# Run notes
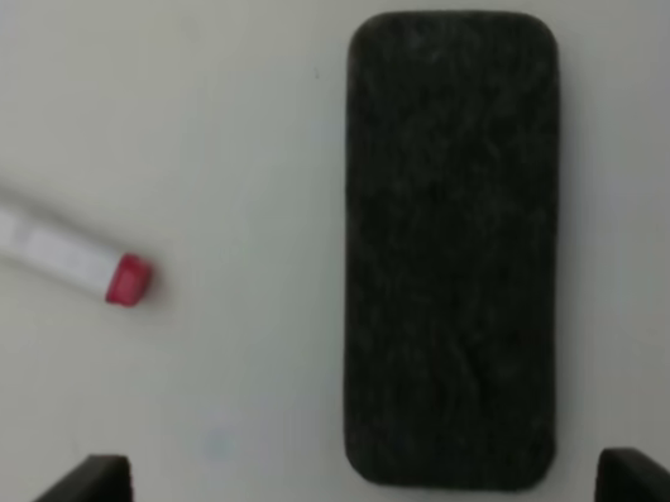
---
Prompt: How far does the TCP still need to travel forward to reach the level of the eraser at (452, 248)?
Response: approximately 7 centimetres

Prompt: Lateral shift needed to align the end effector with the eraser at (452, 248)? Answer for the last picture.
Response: 2 centimetres right

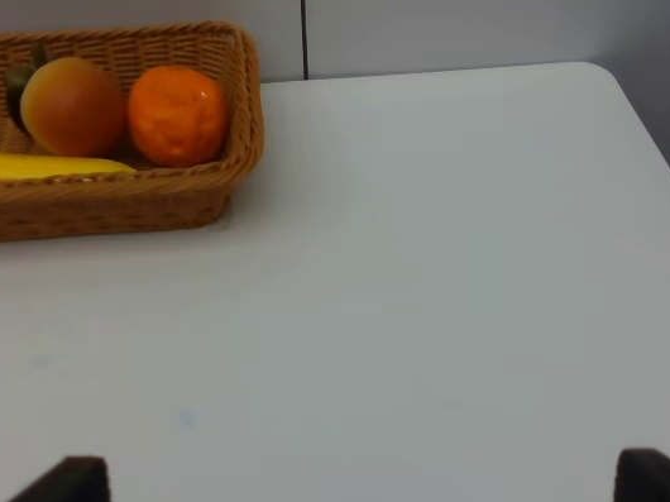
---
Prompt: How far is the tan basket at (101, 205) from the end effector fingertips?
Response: approximately 39 centimetres

